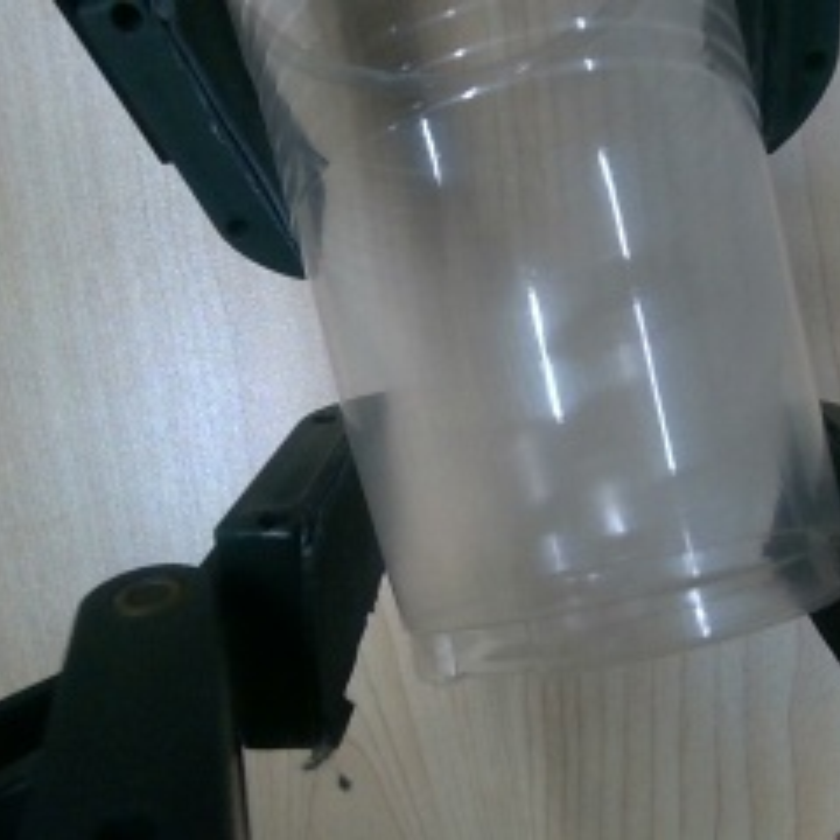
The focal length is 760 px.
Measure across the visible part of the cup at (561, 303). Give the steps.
True size ≈ 5.0 cm
Edges: (330, 352), (786, 256)
Size in the image = √((786 − 330)² + (352 − 256)²) = 466 px
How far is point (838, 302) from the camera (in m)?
0.17
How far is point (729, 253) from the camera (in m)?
0.08
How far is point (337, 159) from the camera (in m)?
0.08
